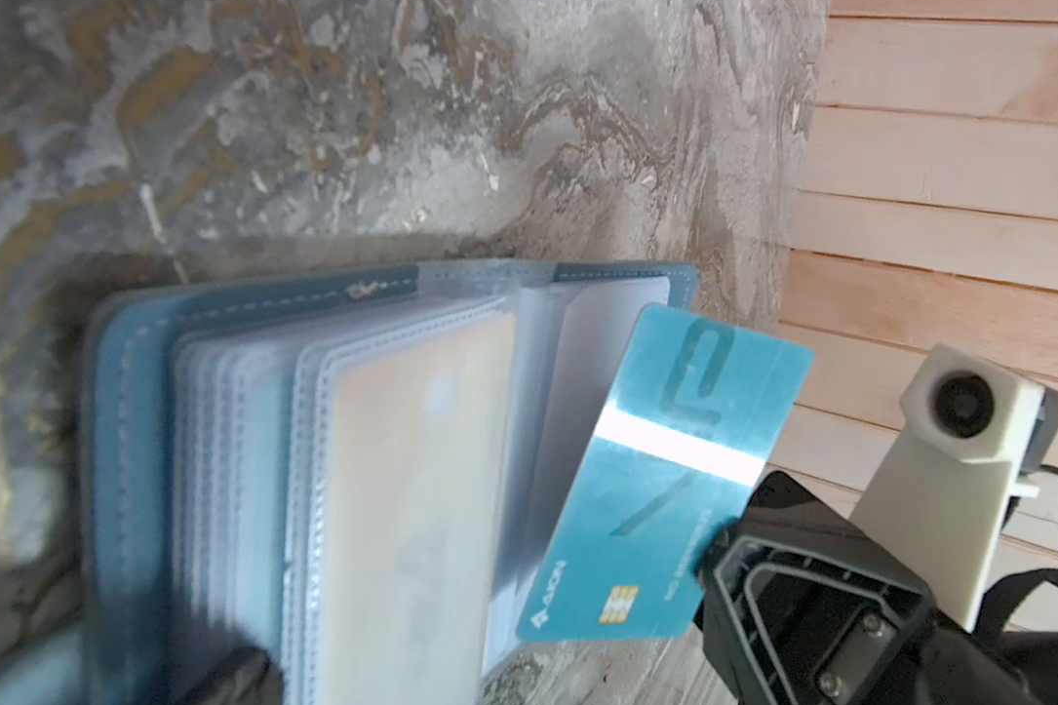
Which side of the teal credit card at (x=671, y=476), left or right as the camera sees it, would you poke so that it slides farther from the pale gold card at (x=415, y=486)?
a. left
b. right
a.

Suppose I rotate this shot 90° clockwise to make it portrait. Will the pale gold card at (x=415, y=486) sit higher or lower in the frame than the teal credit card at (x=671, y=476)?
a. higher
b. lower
a.

